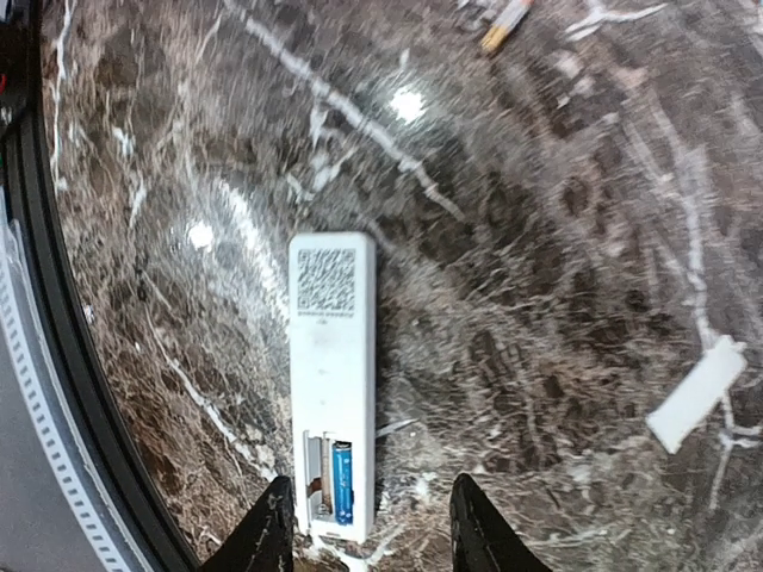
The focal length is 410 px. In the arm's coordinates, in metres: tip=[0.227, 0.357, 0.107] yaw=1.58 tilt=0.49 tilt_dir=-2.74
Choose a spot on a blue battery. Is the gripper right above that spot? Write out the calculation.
Blue battery: at (342, 449)
Spot straight below the gripper: (412, 397)
Error right in the image ≈ -0.029 m
Error up in the image ≈ -0.022 m
Image right, in the arm's axes = (cos(yaw), sin(yaw)) = (cos(1.58), sin(1.58)) = (-0.009, 1.000)
Image up, in the arm's axes = (-sin(yaw), cos(yaw)) = (-1.000, -0.009)
Move = error right · image right + error up · image up = -0.029 · (-0.009, 1.000) + (-0.022) · (-1.000, -0.009) = (0.022, -0.029) m
Goal = tip + move = (0.227, 0.357) + (0.022, -0.029) = (0.249, 0.328) m
Length of the move = √(0.022² + (-0.029)²) = 0.036 m
Lined up (within 0.02 m)? 0.036 ≥ 0.02, so no
